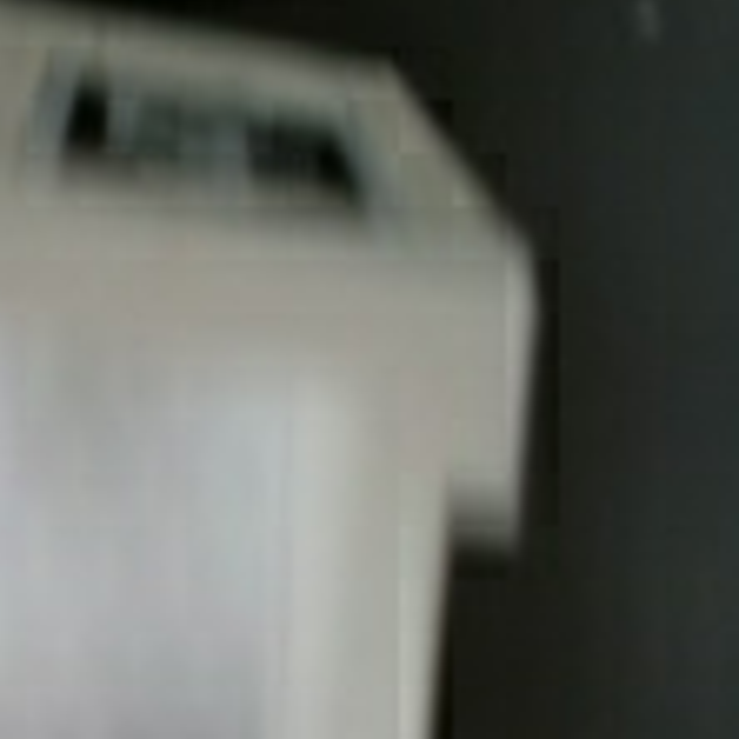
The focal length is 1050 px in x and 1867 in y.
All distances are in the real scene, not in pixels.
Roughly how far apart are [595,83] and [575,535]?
26 mm

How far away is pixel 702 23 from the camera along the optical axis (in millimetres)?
105

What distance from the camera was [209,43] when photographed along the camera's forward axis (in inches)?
3.80

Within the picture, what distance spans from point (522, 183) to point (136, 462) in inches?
1.59

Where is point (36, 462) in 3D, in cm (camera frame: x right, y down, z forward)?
(-3.2, 0.5, 9.9)

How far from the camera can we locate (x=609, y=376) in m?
0.109

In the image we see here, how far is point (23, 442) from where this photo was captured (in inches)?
3.90

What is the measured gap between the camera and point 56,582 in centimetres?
10.1

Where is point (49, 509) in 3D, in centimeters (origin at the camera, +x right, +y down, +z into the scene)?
(-3.1, 0.8, 10.0)

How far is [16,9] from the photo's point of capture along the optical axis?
0.093m

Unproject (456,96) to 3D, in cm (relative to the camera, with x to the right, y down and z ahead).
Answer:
(0.8, -1.4, 10.2)

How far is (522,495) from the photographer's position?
11.0 cm

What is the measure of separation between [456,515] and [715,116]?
33 millimetres

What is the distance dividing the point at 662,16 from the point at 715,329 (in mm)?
19

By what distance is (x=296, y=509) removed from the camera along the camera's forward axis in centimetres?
10.4

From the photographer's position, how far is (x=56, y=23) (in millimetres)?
93

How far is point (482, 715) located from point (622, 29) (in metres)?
0.041
